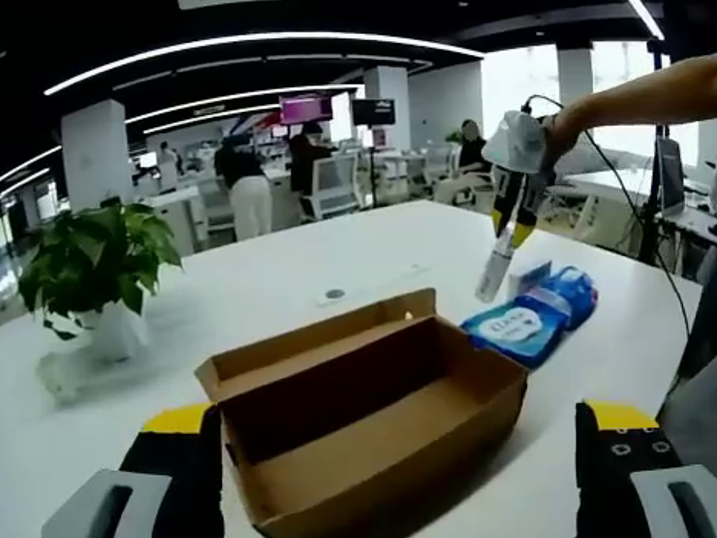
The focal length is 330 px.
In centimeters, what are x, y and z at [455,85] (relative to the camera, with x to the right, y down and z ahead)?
(190.1, -381.3, 569.8)

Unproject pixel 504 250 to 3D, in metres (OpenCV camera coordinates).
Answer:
(0.215, -0.027, 0.444)

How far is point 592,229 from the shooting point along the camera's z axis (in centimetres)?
249.0

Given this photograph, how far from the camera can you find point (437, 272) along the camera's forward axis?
28.60 inches

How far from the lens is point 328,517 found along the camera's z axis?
0.199 metres

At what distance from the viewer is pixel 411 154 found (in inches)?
166.31

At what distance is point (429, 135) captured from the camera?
672.0 centimetres

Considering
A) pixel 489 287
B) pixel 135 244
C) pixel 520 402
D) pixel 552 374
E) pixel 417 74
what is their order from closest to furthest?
pixel 520 402, pixel 552 374, pixel 489 287, pixel 135 244, pixel 417 74

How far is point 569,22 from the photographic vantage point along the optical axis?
2784 mm

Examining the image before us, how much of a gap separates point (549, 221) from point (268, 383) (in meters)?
3.818

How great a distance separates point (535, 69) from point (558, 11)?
1.576 m

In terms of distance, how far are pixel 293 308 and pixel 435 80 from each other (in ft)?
23.319

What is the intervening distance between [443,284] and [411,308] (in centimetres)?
22.9

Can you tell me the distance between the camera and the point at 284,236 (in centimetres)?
110.5

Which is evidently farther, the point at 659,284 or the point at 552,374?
the point at 659,284

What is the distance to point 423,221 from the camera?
1.111 m

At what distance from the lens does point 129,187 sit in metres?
4.129

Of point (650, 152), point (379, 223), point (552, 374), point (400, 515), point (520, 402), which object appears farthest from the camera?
point (650, 152)

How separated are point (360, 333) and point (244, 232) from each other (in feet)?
8.171

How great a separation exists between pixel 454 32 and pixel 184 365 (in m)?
6.012

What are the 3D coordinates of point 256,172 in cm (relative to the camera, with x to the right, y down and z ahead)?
(-91.5, -83.8, 267.8)

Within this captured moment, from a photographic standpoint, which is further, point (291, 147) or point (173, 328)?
point (291, 147)
